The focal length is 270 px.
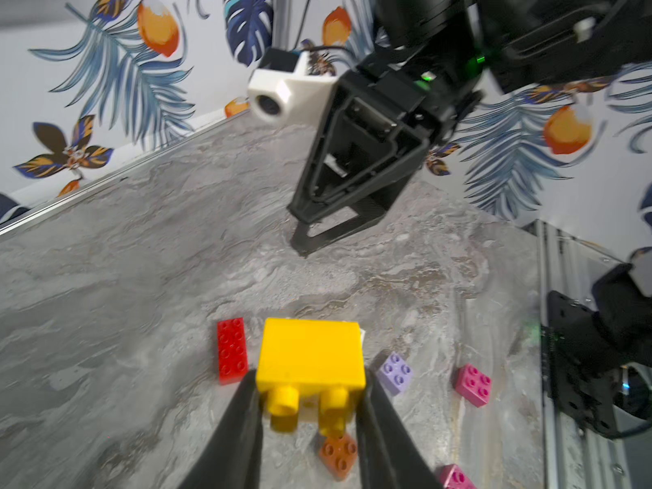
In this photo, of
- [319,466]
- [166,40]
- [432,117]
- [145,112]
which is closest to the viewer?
[432,117]

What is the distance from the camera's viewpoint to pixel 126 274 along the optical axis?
0.359 metres

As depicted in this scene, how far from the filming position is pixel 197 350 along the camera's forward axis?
32.3 centimetres

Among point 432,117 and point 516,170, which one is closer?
point 432,117

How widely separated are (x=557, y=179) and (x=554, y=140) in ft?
0.262

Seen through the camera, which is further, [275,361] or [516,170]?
[516,170]

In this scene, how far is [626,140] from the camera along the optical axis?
1.629 feet

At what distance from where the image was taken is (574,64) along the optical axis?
0.585 ft

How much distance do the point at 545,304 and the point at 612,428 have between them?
17.4cm

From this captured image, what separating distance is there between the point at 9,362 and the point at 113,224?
0.193m

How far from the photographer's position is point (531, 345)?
0.436 m

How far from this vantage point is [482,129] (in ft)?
1.925

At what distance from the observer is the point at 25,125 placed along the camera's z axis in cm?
36.5

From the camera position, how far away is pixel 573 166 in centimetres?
55.3

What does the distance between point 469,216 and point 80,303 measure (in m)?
0.685

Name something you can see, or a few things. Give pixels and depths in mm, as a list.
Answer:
- yellow brick (310, 360): 86 mm

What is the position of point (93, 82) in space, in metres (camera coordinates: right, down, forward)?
(-0.376, -0.245, 0.412)

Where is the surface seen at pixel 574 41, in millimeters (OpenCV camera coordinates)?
(152, -116, 170)
